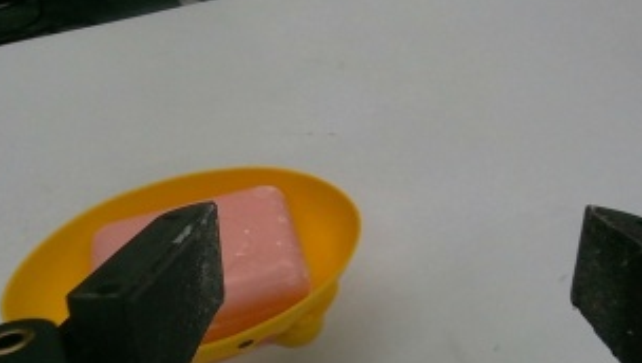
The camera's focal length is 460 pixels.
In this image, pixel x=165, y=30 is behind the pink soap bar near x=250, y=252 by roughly 18.8 cm.
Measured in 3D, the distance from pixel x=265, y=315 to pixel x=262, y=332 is 1.1 cm.
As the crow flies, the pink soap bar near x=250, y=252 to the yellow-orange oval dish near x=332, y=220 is 3.8 cm.
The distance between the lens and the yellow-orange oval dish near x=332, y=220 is 19.1 cm.
